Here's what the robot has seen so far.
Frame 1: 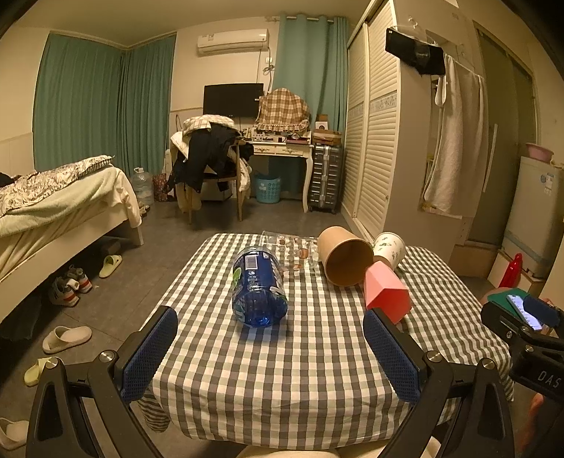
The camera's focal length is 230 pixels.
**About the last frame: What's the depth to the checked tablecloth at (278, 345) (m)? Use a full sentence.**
The checked tablecloth at (278, 345) has a depth from the camera of 0.24m.

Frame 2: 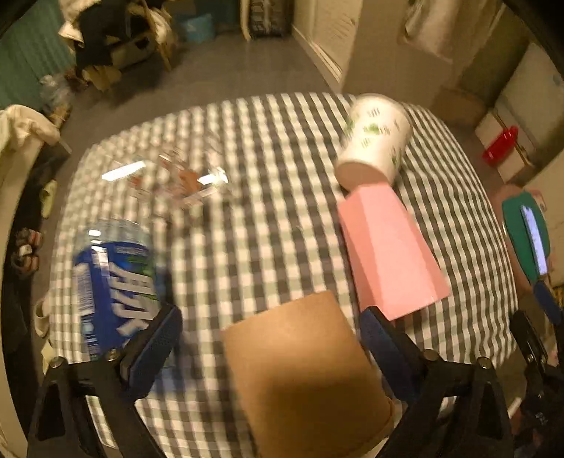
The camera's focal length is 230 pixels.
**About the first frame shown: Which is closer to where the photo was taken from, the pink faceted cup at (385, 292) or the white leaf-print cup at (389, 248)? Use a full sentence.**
Measured from the camera, the closer of the pink faceted cup at (385, 292) and the white leaf-print cup at (389, 248) is the pink faceted cup.

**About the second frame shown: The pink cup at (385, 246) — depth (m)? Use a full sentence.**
Looking through the camera, the pink cup at (385, 246) is about 0.13m away.

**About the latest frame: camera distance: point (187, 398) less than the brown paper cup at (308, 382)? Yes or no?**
No.

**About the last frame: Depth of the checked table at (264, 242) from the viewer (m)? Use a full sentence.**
The photo places the checked table at (264, 242) at a depth of 0.19m.

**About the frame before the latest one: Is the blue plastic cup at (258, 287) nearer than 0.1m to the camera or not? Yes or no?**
No.

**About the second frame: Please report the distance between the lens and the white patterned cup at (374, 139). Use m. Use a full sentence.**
Along the camera's viewing axis, the white patterned cup at (374, 139) is 0.16m out.

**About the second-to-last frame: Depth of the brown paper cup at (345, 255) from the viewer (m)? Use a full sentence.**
The depth of the brown paper cup at (345, 255) is 0.40m.

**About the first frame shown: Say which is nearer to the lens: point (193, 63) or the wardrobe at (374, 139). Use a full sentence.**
In the comparison between point (193, 63) and the wardrobe at (374, 139), the closer to the camera is the wardrobe at (374, 139).

